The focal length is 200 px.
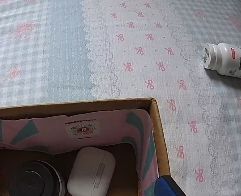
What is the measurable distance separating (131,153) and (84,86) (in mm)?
110

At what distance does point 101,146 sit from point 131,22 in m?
0.225

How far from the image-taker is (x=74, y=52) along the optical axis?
298 millimetres

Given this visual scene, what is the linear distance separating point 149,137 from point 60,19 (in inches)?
11.15

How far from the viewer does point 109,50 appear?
30.3cm

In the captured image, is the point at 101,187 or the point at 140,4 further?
the point at 140,4

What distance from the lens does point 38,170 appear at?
17.0cm

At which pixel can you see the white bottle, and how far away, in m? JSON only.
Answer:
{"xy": [234, 61], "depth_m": 0.265}

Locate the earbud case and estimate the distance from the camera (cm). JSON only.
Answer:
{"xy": [91, 177], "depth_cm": 19.7}

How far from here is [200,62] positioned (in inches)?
12.03

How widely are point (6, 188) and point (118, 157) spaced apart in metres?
0.136

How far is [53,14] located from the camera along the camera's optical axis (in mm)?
347

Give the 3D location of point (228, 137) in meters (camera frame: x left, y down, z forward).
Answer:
(-0.154, 0.049, 0.248)

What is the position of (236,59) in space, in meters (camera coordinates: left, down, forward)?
(-0.180, -0.060, 0.264)

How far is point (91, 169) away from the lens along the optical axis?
0.201 metres

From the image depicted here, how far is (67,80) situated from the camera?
0.272 meters

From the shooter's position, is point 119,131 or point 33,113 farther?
point 119,131

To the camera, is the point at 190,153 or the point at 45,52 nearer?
the point at 190,153

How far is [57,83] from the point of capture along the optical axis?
0.882 ft
